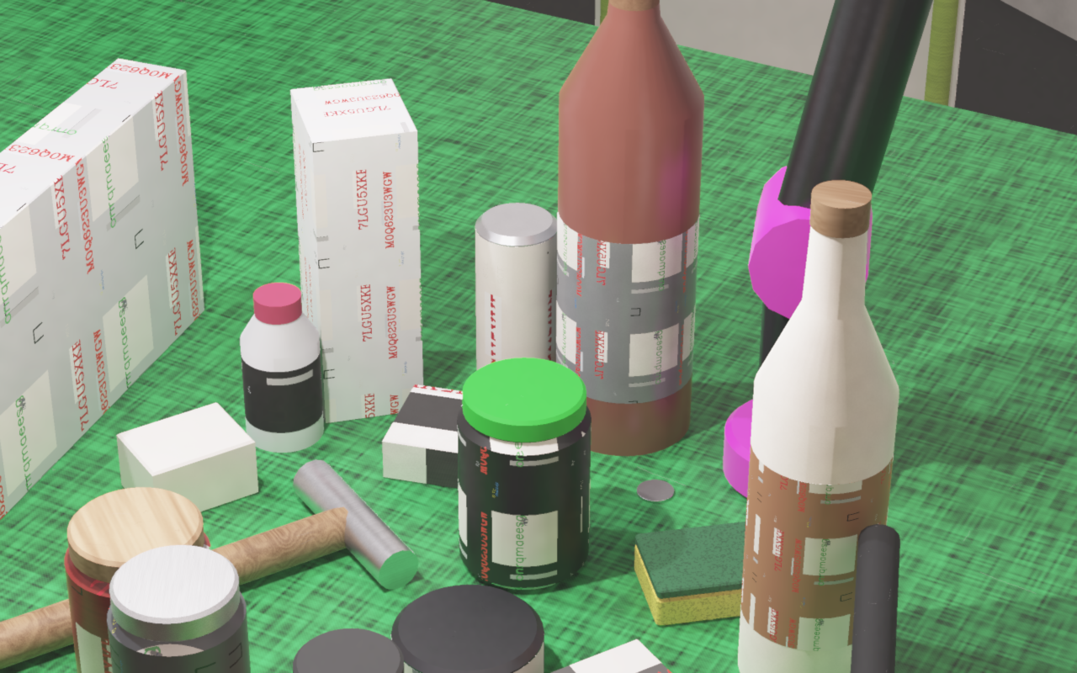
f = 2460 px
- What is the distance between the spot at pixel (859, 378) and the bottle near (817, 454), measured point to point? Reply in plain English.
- The 3D distance between the spot at pixel (859, 378) and the bottle near (817, 454) comes to 0.05 metres.
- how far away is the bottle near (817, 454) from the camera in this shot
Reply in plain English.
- From the viewpoint of this photo, the bottle near (817, 454) is 1.27 metres away.
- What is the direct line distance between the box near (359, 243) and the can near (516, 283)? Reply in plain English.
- The box near (359, 243) and the can near (516, 283) are 0.10 metres apart.
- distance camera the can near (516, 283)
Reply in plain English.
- The can near (516, 283) lies at roughly 1.55 metres from the camera.
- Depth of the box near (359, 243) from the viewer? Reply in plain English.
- The range from the camera to the box near (359, 243) is 1.54 metres.
